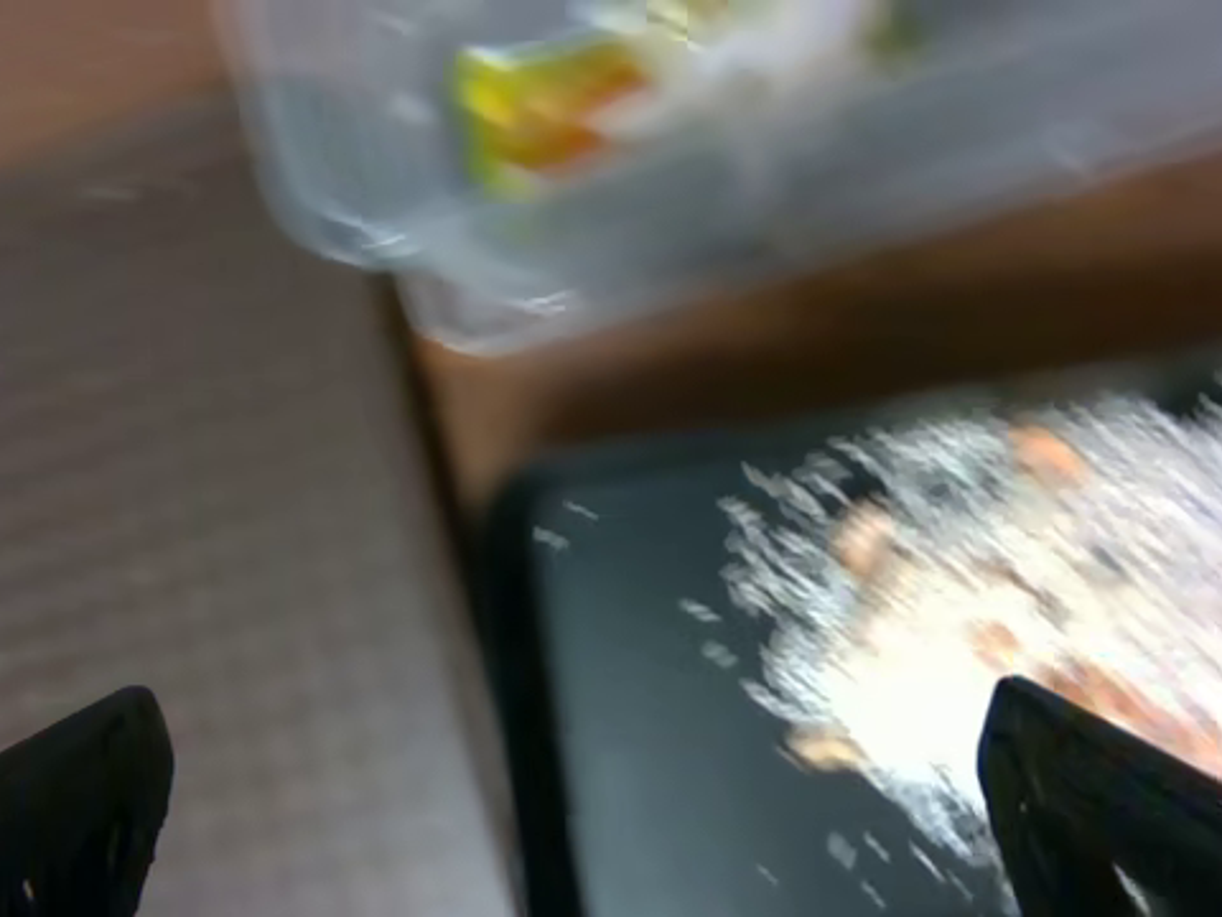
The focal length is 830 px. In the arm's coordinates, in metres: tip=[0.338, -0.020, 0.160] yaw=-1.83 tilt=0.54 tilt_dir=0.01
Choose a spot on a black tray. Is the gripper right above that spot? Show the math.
Black tray: pixel (681, 824)
Going straight down, the gripper lands at: (645, 612)
Gap right in the picture ≈ 0.011 m
Gap up in the picture ≈ -0.065 m
Picture right, in the arm's axes = (cos(yaw), sin(yaw)) = (cos(-1.83), sin(-1.83)) = (-0.256, -0.967)
Picture up, in the arm's axes = (-sin(yaw), cos(yaw)) = (0.967, -0.256)
Move = gap right × picture right + gap up × picture up = 0.011 × (-0.256, -0.967) + (-0.065) × (0.967, -0.256) = (-0.066, 0.006) m
Goal = tip + move = (0.338, -0.020) + (-0.066, 0.006) = (0.272, -0.014) m
Distance to move = √((-0.066)² + 0.006²) = 0.066 m
Lined up (within 0.02 m)? 0.066 ≥ 0.02, so no
